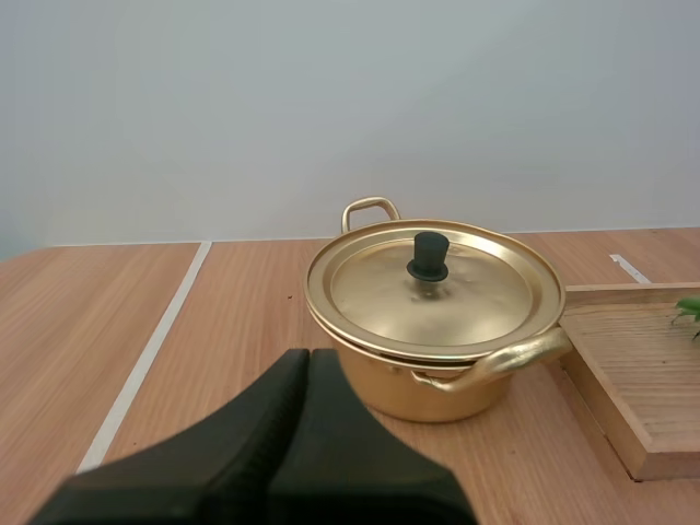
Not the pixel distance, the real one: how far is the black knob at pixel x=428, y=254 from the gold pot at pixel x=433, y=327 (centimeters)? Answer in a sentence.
The distance separating the black knob at pixel x=428, y=254 and the gold pot at pixel x=433, y=327 is roughly 5.2 centimeters.
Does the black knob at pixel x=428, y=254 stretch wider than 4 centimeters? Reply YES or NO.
NO
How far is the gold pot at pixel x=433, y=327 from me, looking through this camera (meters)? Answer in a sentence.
The distance between the lens and the gold pot at pixel x=433, y=327 is 0.246 meters.
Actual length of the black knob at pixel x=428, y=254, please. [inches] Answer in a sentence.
From one end to the other, the black knob at pixel x=428, y=254 is roughly 1.3 inches.
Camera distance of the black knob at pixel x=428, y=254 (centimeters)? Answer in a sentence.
The distance from the camera to the black knob at pixel x=428, y=254 is 27.4 centimeters.
